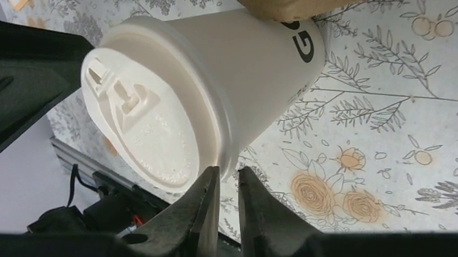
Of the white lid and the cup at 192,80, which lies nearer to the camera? cup
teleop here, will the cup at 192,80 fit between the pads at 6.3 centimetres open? No.
